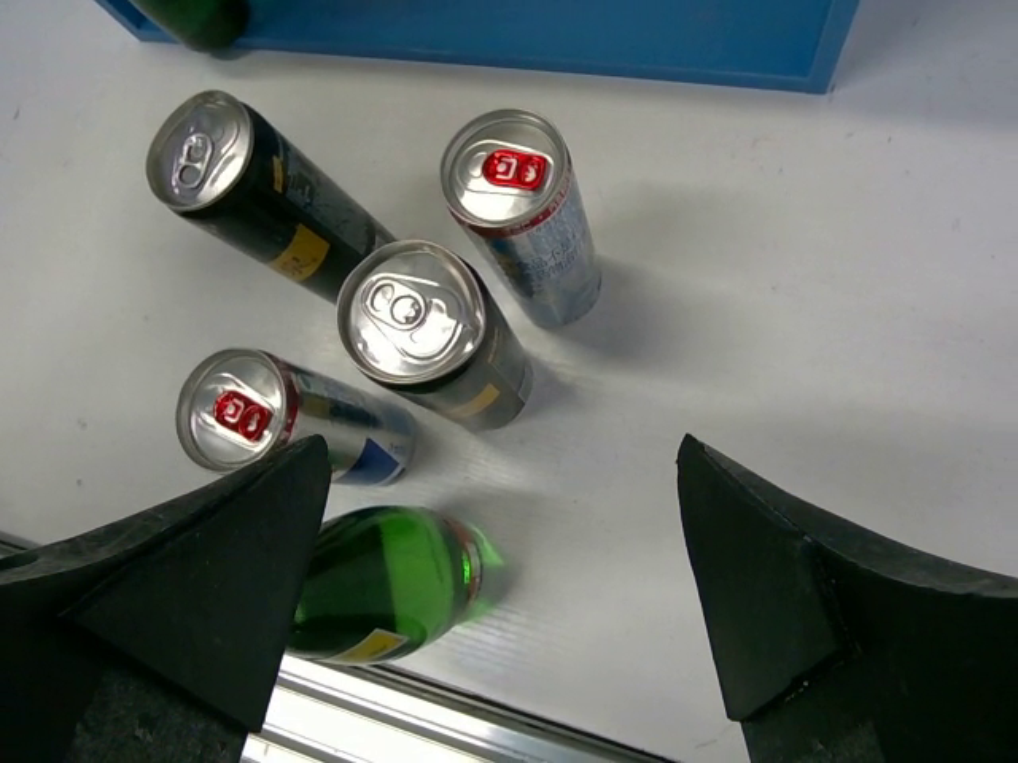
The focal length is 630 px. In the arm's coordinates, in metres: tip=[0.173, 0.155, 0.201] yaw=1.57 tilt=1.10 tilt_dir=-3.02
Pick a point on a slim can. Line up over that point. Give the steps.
Slim can: at (511, 189)
Where the gripper would land: (602, 486)
Gap right in the image ~ -0.016 m
Gap up in the image ~ 0.108 m
Image right, in the arm's axes = (cos(yaw), sin(yaw)) = (cos(1.57), sin(1.57)) = (0.001, 1.000)
Image up, in the arm's axes = (-sin(yaw), cos(yaw)) = (-1.000, 0.001)
Move = gap right * image right + gap up * image up = -0.016 * (0.001, 1.000) + 0.108 * (-1.000, 0.001) = (-0.108, -0.016) m
Target = tip + move = (0.173, 0.155) + (-0.108, -0.016) = (0.065, 0.139) m
Distance to move = sqrt((-0.108)**2 + (-0.016)**2) = 0.109 m
Lined up before moving (within 0.02 m)? 0.109 >= 0.02, so no
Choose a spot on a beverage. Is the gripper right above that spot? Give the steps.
Beverage: at (425, 333)
Where the gripper would land: (602, 486)
Gap right in the image ~ -0.042 m
Gap up in the image ~ 0.048 m
Image right, in the arm's axes = (cos(yaw), sin(yaw)) = (cos(1.57), sin(1.57)) = (0.001, 1.000)
Image up, in the arm's axes = (-sin(yaw), cos(yaw)) = (-1.000, 0.001)
Move = gap right * image right + gap up * image up = -0.042 * (0.001, 1.000) + 0.048 * (-1.000, 0.001) = (-0.048, -0.042) m
Target = tip + move = (0.173, 0.155) + (-0.048, -0.042) = (0.125, 0.113) m
Distance to move = sqrt((-0.048)**2 + (-0.042)**2) = 0.064 m
Lined up (within 0.02 m)? 0.064 >= 0.02, so no
